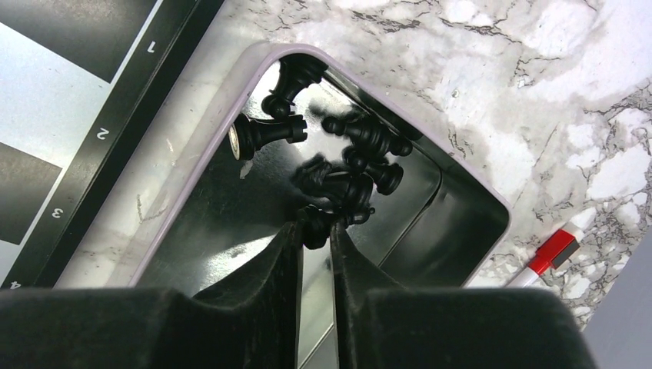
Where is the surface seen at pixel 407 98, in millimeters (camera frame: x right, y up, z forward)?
(36, 40, 151)

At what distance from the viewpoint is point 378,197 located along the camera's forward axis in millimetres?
164

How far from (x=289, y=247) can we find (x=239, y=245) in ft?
0.164

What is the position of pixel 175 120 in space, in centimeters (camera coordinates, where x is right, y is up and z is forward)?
(-5.7, 2.5, 12.4)

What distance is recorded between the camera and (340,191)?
0.146 m

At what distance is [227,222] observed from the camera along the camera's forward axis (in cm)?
14.4

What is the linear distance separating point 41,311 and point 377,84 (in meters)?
0.135

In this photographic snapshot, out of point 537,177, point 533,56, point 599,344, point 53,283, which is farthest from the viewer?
point 599,344

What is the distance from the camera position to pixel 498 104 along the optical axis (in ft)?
0.553

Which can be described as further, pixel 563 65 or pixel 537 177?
pixel 537 177

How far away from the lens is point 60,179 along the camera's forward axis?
0.106 metres

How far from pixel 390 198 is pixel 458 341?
0.138 meters

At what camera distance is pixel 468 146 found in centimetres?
17.3

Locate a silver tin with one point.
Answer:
(477, 192)

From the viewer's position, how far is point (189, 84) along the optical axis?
12.1 centimetres

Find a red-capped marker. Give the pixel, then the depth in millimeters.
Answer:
(553, 254), 217 millimeters

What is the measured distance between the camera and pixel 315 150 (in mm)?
144

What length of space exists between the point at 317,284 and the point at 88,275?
102 millimetres

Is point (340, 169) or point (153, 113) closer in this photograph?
point (153, 113)
